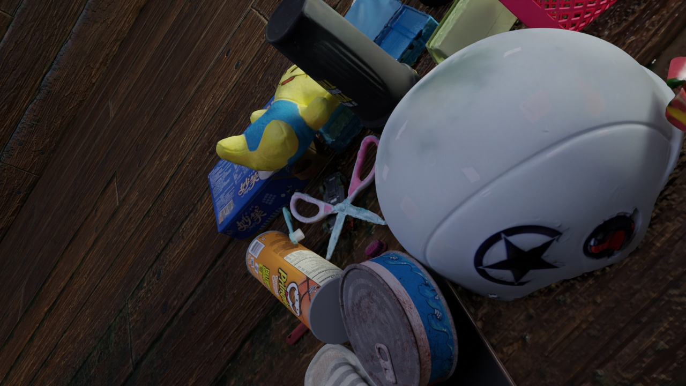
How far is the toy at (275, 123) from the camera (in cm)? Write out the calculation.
Opposite edges: (314, 80), (234, 163)
Physical size parallel to the image plane ≈ 16.1 cm
Size in the image = √((314 - 234)² + (163 - 80)²) = 115 px
Focal length ≈ 490 px
Distance = focal length × physical size / size in the image = 490 × 16.1 / 115 = 68.6 cm
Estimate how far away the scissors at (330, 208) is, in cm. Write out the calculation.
Opposite edges: (290, 211), (379, 142)
Physical size parallel to the image plane ≈ 14.5 cm
Size in the image = √((379 - 290)² + (211 - 142)²) = 113 px
Distance = focal length × physical size / size in the image = 490 × 14.5 / 113 = 62.9 cm
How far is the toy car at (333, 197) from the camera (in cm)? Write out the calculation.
Opposite edges: (338, 172), (344, 233)
Physical size parallel to the image plane ≈ 8.3 cm
Size in the image = √((344 - 338)² + (233 - 172)²) = 61 px
Distance = focal length × physical size / size in the image = 490 × 8.3 / 61 = 66.7 cm
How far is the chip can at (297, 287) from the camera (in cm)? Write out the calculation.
Opposite edges: (250, 243), (348, 340)
Physical size parallel to the image plane ≈ 17.0 cm
Size in the image = √((348 - 250)² + (340 - 243)²) = 138 px
Distance = focal length × physical size / size in the image = 490 × 17.0 / 138 = 60.4 cm
